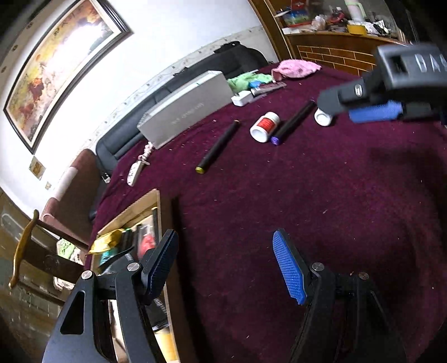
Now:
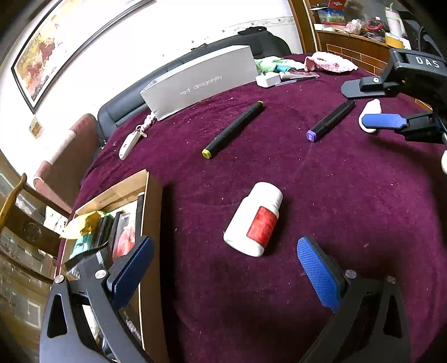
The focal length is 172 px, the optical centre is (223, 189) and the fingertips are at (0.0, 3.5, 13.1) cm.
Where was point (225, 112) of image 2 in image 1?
[210, 134]
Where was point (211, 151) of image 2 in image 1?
[203, 168]
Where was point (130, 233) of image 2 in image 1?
[150, 238]
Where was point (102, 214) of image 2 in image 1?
[122, 230]
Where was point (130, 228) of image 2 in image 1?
[149, 235]
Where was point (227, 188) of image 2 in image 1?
[218, 192]
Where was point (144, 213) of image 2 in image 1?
[160, 220]
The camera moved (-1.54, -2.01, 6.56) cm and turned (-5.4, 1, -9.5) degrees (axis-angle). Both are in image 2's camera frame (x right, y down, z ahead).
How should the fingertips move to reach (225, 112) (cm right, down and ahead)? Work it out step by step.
Same point in image 1: (210, 134)
Lens distortion: small
Corrected for the turn = (210, 134) rotated by (5.4, -1, 9.5) degrees = (217, 114)
Shift in x = 217 − 225 = -8 px, too small to triangulate
Depth by eye ≈ 30.5 cm
Right of the camera ≈ 0.3 cm
Down from the camera ≈ -14.6 cm
From the fingertips = (right, down, depth) − fingertips = (0.3, -14.6, 30.5) − (0.0, 3.5, 13.1) = (0.3, -18.1, 17.4) cm
Between the fingers? no
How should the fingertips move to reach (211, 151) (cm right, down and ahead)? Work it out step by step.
Same point in image 1: (203, 168)
Lens distortion: small
Corrected for the turn = (203, 168) rotated by (5.4, -1, 9.5) degrees = (205, 148)
Shift in x = 205 − 211 = -6 px, too small to triangulate
Depth by eye ≈ 22.6 cm
Right of the camera = (x − centre x) × depth / focal length = (211 − 223) × 22.6 / 172 = -1.6 cm
Down from the camera = (y − centre y) × depth / focal length = (151 − 189) × 22.6 / 172 = -5.0 cm
From the fingertips = (right, down, depth) − fingertips = (-1.6, -5.0, 22.6) − (0.0, 3.5, 13.1) = (-1.6, -8.5, 9.5) cm
Between the fingers? no
